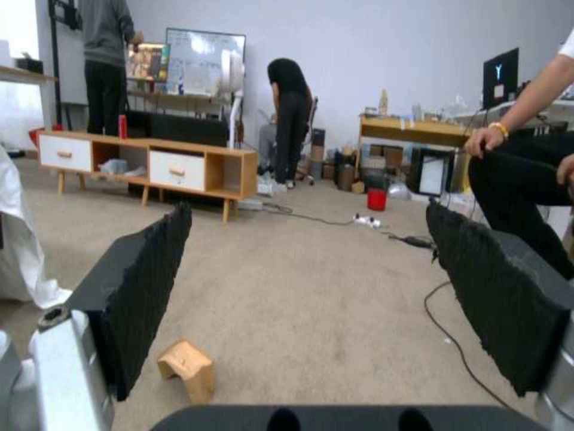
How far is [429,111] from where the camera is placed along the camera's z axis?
406.5 centimetres

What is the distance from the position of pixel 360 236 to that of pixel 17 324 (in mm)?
1836

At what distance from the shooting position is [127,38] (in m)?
2.790

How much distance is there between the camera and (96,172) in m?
2.169

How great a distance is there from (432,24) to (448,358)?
410.4 centimetres

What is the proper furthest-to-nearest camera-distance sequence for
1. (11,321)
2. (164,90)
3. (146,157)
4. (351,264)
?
1. (164,90)
2. (146,157)
3. (351,264)
4. (11,321)

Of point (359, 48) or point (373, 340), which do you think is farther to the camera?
point (359, 48)

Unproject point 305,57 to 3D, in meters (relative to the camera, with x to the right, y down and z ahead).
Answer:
(0.264, -1.797, 4.406)

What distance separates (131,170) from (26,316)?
4.797 feet

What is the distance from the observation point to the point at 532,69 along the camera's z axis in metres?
3.854

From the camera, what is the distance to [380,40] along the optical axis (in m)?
4.162

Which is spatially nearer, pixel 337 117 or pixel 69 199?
pixel 69 199

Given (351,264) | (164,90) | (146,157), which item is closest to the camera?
(351,264)

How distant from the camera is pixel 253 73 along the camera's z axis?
182.09 inches

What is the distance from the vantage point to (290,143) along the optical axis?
3.213m

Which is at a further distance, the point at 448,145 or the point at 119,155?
the point at 448,145

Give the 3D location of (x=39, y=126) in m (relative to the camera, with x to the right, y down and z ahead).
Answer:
(-2.833, -0.755, 3.295)

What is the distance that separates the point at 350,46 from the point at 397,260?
10.648ft

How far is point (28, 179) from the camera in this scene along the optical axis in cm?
258.9

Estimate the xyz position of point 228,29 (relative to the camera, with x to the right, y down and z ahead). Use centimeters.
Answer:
(-93.6, -220.7, 458.6)

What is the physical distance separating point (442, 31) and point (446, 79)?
49.4 centimetres

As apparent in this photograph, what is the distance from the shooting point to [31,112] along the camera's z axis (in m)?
3.262

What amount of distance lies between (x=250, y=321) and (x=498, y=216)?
939 millimetres
